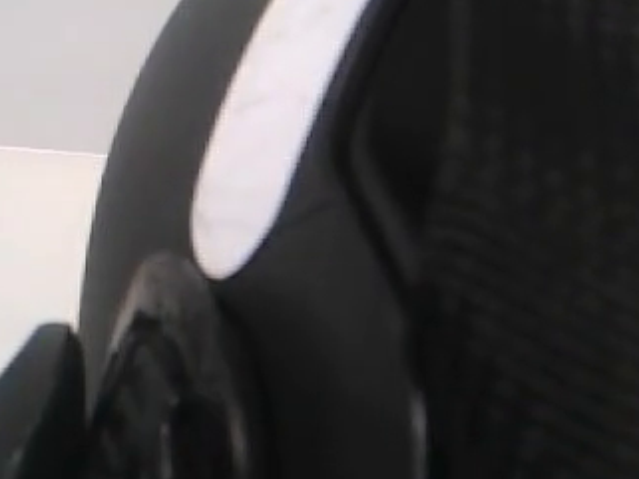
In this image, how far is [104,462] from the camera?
96 mm

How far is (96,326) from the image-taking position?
106 millimetres

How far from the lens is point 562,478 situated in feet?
0.22

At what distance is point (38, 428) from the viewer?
0.293 ft

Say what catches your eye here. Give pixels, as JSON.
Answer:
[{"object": "shell", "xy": [164, 132]}]

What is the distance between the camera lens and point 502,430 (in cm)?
6.9
